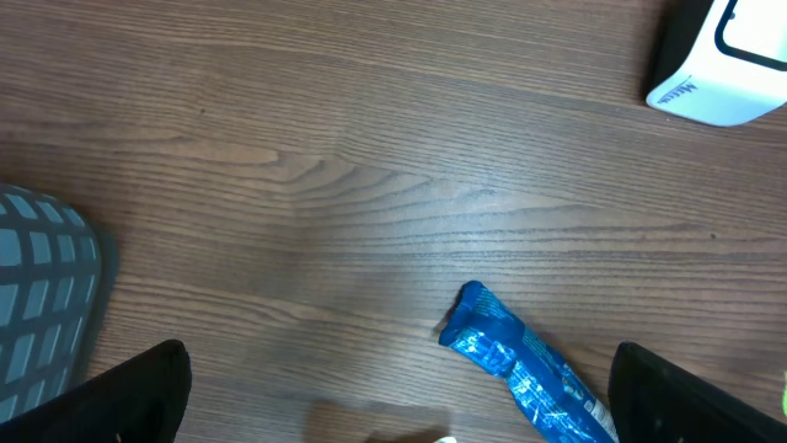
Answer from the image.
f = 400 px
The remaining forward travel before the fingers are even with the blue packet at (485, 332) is 168 mm.
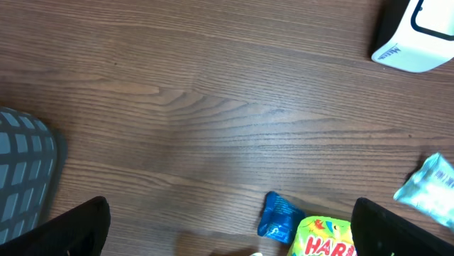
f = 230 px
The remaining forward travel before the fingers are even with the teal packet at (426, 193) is 188 mm.
